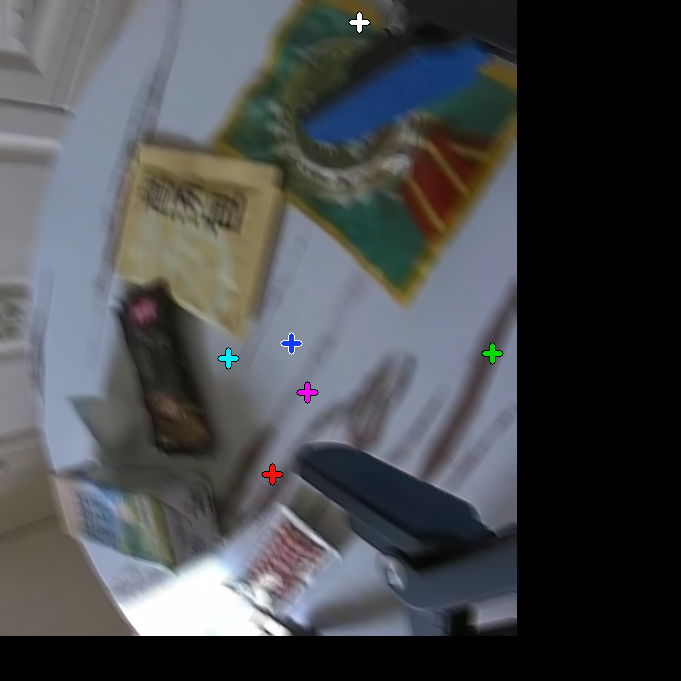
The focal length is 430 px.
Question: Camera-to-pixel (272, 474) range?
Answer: 8.0 inches

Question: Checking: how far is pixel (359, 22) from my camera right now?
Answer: 5.7 inches

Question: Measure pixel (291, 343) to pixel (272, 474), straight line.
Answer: 2.6 inches

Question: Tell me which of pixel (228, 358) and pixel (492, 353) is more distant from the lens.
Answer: pixel (228, 358)

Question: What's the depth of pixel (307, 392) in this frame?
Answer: 7.4 inches

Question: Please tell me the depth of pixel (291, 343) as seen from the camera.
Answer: 7.4 inches

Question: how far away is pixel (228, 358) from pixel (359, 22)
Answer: 6.4 inches

